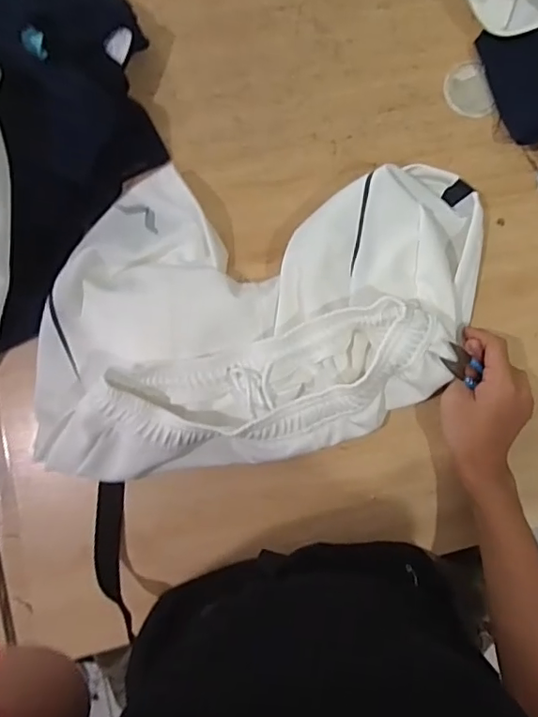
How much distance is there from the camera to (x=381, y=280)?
552mm

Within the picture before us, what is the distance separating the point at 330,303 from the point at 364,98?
0.253 m

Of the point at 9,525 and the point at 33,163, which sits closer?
the point at 33,163

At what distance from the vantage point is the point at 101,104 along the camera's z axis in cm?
57.0

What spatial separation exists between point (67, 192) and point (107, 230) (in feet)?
0.162

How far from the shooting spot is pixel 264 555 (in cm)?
51.7

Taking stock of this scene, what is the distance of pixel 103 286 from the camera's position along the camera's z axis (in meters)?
0.580

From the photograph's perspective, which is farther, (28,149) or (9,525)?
(9,525)

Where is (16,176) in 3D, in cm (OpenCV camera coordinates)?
(-21.6, -16.4, 52.8)

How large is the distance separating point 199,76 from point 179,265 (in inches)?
8.82

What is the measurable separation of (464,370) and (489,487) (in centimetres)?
11.6

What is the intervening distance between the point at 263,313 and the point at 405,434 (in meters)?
0.199

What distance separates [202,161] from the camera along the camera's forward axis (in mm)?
606

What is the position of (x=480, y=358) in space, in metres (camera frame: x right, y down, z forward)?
(0.222, -0.001, 0.524)

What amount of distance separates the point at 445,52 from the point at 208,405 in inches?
19.15

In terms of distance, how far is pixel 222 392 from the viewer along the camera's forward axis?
1.911 feet

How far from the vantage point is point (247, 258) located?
0.598m

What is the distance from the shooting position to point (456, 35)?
0.594m

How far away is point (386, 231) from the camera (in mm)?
548

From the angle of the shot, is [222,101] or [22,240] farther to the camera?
[222,101]

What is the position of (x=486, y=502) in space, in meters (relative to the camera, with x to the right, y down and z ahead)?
(0.214, 0.138, 0.492)
